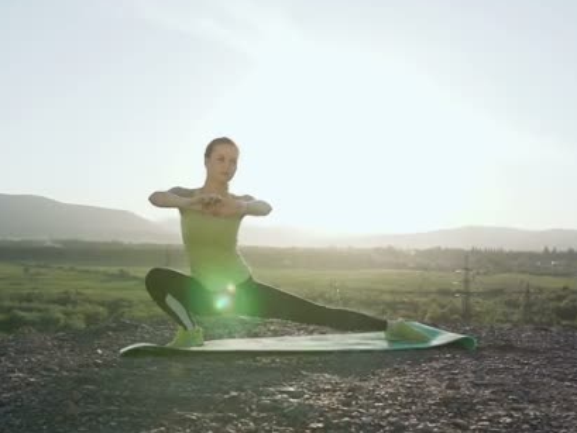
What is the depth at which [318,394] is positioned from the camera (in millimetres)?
5940

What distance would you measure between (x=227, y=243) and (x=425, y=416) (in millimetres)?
3619

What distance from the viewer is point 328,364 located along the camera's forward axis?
24.6 ft

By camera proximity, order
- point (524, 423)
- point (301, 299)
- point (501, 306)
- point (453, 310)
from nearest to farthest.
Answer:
point (524, 423), point (301, 299), point (453, 310), point (501, 306)

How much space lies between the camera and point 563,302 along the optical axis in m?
31.5

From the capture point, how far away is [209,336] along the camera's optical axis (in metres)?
10.1

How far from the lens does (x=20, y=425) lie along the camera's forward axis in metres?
4.81

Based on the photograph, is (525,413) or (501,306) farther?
(501,306)

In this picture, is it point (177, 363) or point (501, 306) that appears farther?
point (501, 306)

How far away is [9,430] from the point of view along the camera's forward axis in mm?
4678

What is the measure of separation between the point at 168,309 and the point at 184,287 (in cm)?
31

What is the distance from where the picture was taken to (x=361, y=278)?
199 feet

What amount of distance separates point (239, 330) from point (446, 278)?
56272 millimetres

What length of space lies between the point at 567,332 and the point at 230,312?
6.04 meters

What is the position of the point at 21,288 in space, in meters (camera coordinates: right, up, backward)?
(-17.40, -4.70, -44.84)

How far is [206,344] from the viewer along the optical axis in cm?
829

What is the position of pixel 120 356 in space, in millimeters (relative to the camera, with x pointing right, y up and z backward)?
(-1867, -1554, -7643)

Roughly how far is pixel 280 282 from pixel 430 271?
32512 millimetres

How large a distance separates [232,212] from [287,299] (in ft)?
4.09

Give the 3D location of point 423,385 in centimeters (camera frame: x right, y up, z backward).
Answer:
(126, -158, -644)

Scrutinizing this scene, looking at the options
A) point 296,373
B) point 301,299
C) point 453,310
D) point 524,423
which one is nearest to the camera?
point 524,423

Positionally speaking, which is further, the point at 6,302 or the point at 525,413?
the point at 6,302

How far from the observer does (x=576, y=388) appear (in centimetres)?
644
